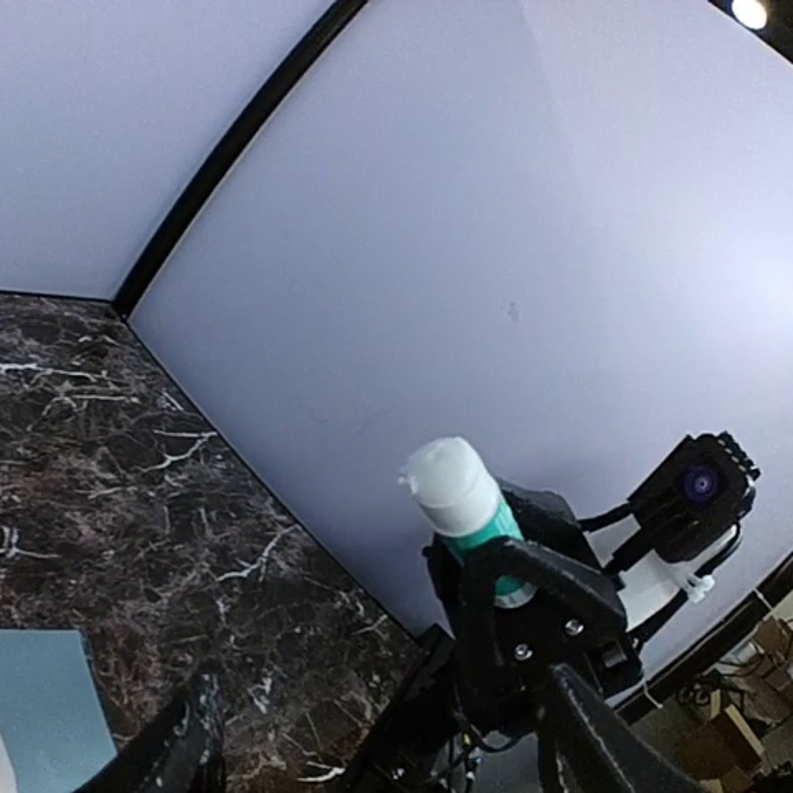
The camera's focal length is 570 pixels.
With two side-by-side cameras at this spot, which would have the smaller pixel offset between views: the envelope @ 32,676 or the white plastic glue stick @ 446,478?
the envelope
If the envelope @ 32,676 were pushed toward the left edge of the photo, would it get horizontally farther from the white plastic glue stick @ 446,478?
yes
If this photo were turned upside down, would the white plastic glue stick @ 446,478 show up to the right or left of the envelope @ 32,676?
left
